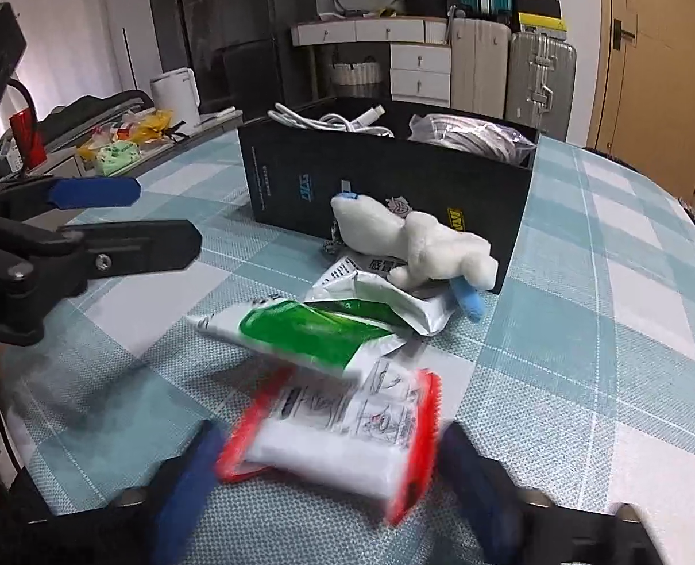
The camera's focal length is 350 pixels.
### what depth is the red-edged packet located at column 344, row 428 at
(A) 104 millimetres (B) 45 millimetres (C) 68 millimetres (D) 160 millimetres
A

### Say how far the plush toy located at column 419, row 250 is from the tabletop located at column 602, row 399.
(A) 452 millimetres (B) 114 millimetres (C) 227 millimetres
B

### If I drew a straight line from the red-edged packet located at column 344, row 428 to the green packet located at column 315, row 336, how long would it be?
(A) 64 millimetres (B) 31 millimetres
B

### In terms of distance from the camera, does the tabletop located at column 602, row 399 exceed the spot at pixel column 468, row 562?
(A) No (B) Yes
B

